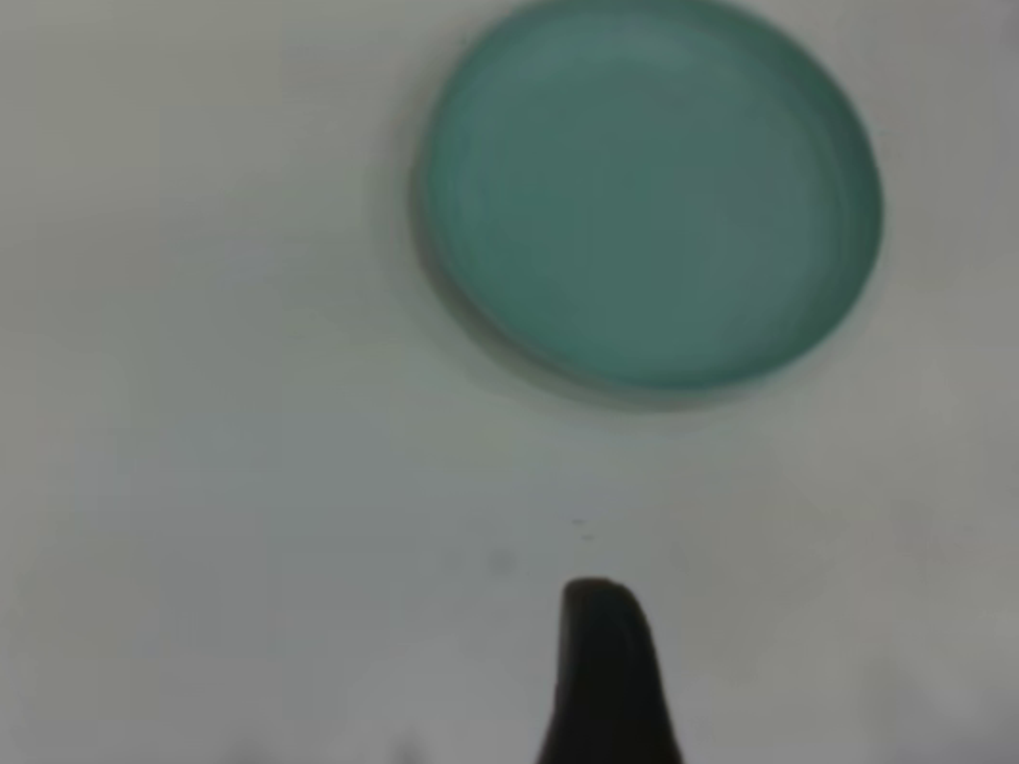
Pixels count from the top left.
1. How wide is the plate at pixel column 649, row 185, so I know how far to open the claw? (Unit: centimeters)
19.9 cm
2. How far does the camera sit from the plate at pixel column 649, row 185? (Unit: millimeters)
526 mm
